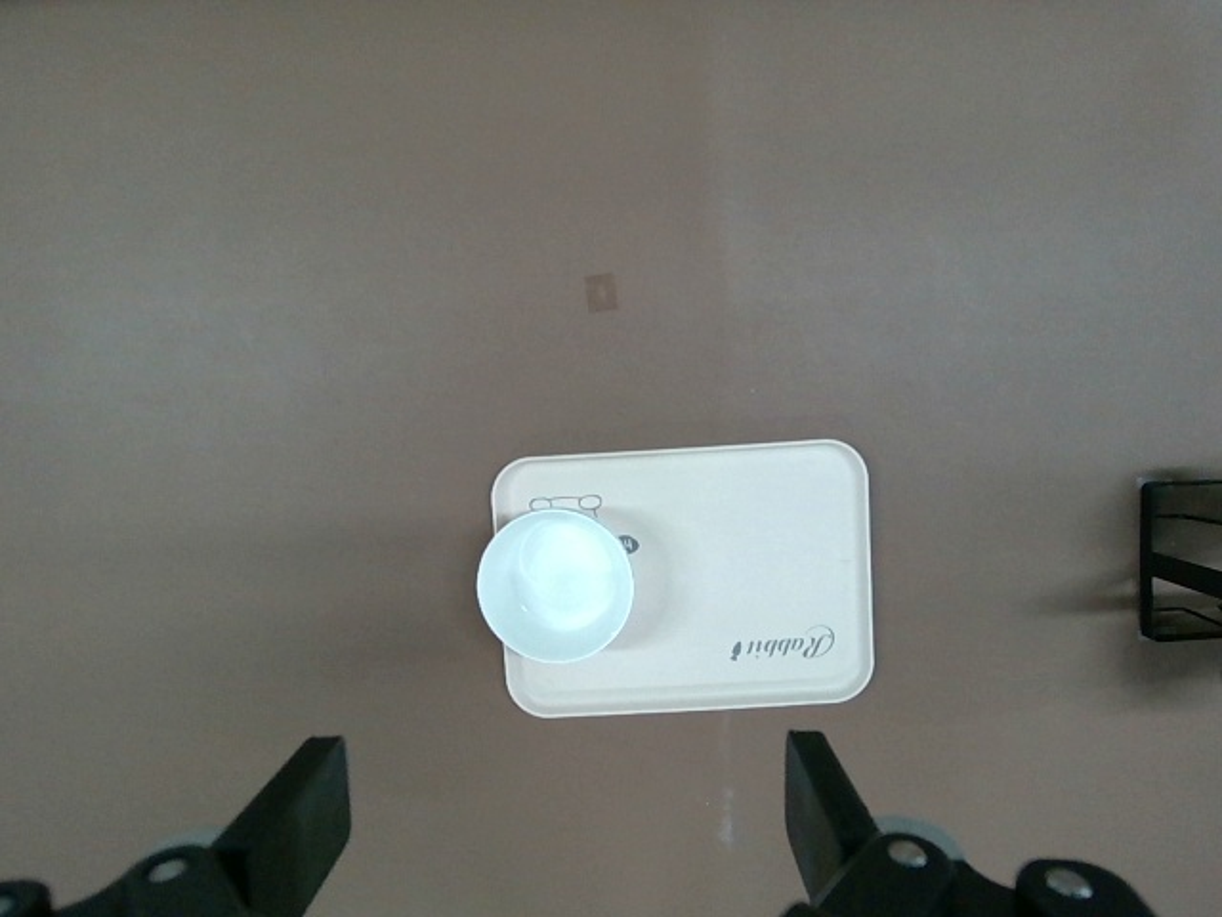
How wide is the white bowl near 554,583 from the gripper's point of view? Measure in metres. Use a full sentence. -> The width of the white bowl near 554,583 is 0.119 m.
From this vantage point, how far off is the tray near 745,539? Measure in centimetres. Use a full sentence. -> The depth of the tray near 745,539 is 61.0 cm.
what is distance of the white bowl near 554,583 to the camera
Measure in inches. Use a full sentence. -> In this image, the depth of the white bowl near 554,583 is roughly 23.8 in.
